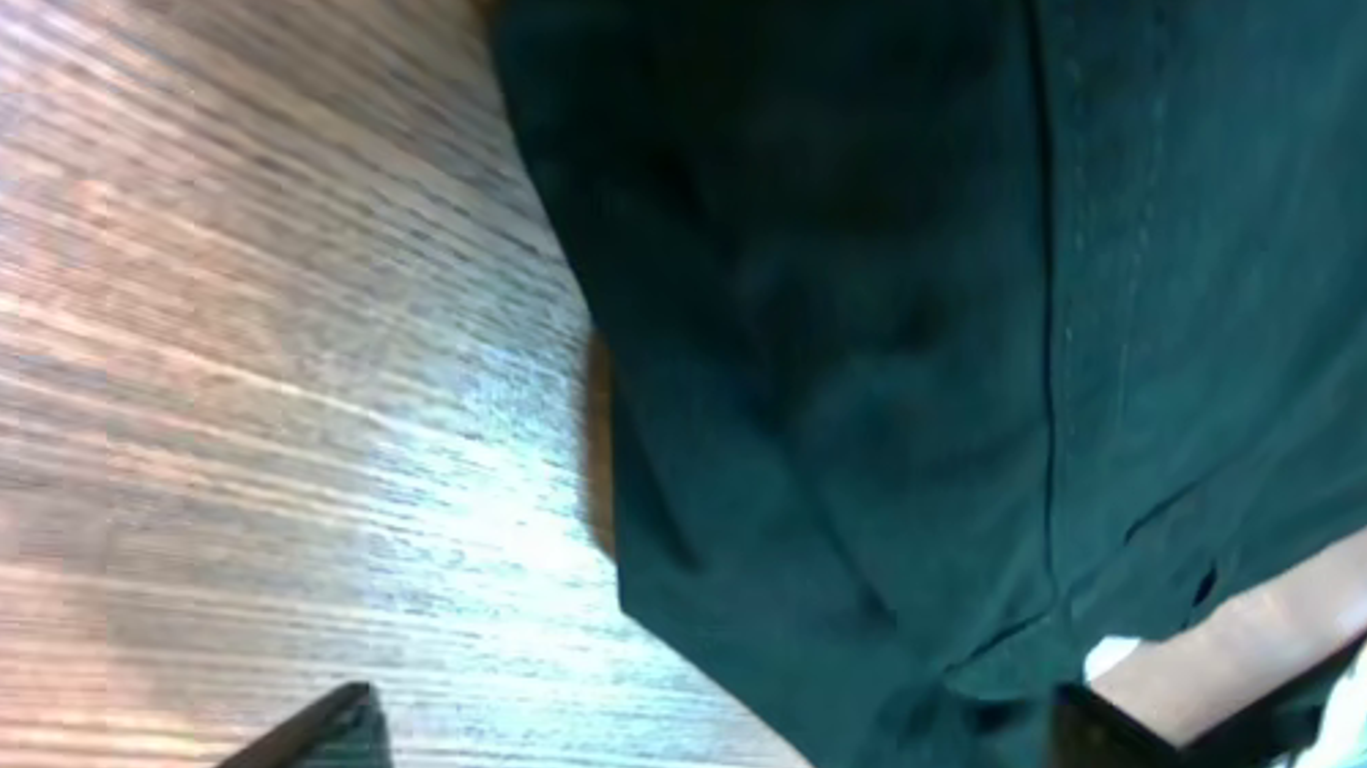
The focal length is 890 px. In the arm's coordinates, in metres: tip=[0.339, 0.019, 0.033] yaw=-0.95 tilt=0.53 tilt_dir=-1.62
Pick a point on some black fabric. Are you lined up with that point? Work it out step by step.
Black fabric: at (1075, 209)
Going straight down, the gripper lands at: (579, 436)
Offset right in the picture ≈ 0.068 m
Offset up in the picture ≈ 0.028 m
Picture right, in the arm's axes = (cos(yaw), sin(yaw)) = (cos(-0.95), sin(-0.95)) = (0.582, -0.813)
Picture up, in the arm's axes = (-sin(yaw), cos(yaw)) = (0.813, 0.582)
Move = offset right · picture right + offset up · picture up = 0.068 · (0.582, -0.813) + 0.028 · (0.813, 0.582) = (0.062, -0.039) m
Target = tip + move = (0.339, 0.019) + (0.062, -0.039) = (0.401, -0.020) m
Length of the move = √(0.062² + (-0.039)²) = 0.073 m
Lined up (within 0.02 m)? 0.073 ≥ 0.02, so no
